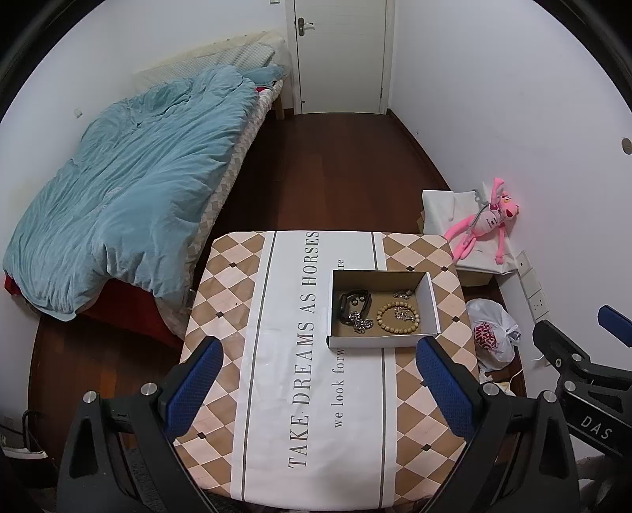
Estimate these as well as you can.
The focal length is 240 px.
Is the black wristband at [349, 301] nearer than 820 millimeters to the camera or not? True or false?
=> True
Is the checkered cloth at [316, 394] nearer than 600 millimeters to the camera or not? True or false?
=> True
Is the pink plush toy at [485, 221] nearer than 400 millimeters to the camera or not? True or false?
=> False
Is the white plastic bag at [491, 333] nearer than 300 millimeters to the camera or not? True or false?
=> False
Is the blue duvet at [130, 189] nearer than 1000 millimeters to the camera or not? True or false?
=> True
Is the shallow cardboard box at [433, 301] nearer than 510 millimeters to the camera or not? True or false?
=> True
